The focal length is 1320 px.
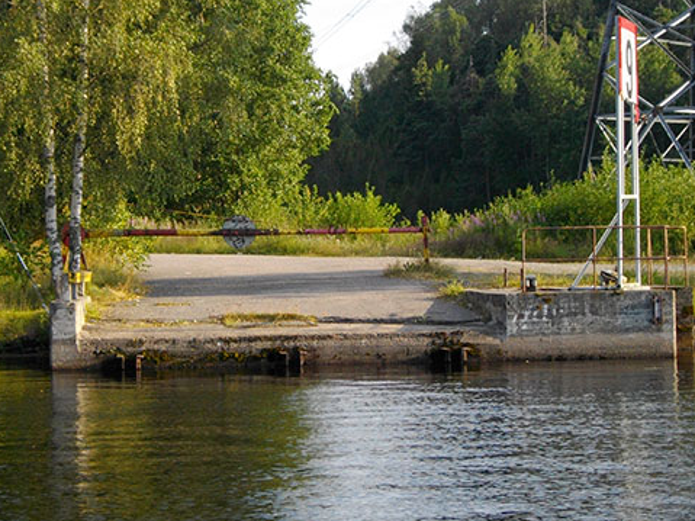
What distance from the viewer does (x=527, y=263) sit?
3284 cm

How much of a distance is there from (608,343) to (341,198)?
24.5 m

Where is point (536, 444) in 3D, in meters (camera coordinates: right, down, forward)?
(2.17, 2.12, 15.35)

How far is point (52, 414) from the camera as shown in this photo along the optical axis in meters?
18.2

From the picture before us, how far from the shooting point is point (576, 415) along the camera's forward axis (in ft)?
57.5

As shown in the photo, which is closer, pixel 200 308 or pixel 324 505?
pixel 324 505

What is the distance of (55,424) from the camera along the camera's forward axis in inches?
680

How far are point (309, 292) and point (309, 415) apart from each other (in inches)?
435

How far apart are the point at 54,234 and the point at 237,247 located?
10.1 m

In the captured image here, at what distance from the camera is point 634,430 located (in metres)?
16.3

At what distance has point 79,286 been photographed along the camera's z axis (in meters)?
24.7

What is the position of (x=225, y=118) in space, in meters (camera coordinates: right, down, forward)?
(-2.68, -3.12, 28.98)

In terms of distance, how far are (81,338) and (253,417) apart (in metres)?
6.83

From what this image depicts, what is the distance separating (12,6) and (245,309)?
24.7 feet

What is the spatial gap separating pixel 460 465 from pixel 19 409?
291 inches

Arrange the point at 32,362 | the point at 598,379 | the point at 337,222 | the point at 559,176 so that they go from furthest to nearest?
the point at 559,176 > the point at 337,222 > the point at 32,362 > the point at 598,379

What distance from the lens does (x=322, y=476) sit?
13.7 metres

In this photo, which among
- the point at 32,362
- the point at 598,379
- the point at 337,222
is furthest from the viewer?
the point at 337,222

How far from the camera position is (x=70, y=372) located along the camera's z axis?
23602 mm

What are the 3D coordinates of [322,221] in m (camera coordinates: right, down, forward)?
(-0.87, -1.38, 46.73)

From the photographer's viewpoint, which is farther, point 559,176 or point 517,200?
point 559,176

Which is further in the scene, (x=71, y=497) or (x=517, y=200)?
(x=517, y=200)

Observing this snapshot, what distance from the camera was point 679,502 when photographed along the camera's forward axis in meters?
12.2
